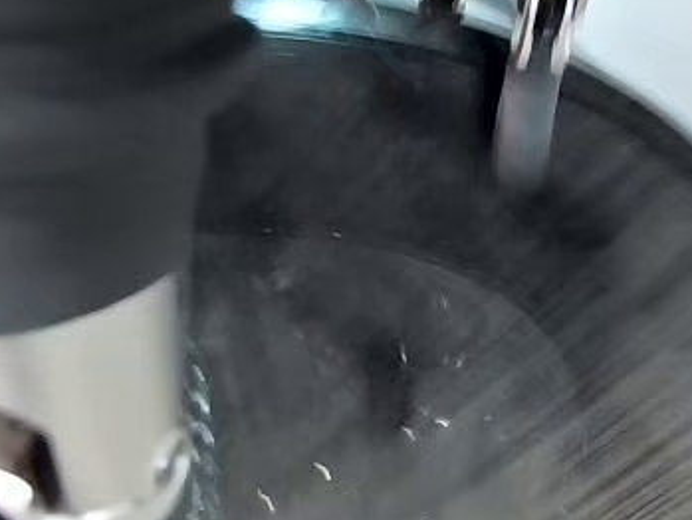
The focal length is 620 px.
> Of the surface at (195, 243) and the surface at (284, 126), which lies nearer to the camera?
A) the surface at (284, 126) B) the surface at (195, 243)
A
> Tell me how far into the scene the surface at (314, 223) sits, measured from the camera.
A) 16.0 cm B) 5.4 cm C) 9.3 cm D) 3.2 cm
A
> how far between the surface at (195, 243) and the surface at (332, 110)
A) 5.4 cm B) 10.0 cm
A
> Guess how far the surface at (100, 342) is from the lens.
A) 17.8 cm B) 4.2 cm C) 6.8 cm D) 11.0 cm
C
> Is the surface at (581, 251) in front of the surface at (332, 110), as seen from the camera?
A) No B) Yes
A
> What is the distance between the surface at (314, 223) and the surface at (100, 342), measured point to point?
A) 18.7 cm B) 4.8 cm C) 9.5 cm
C
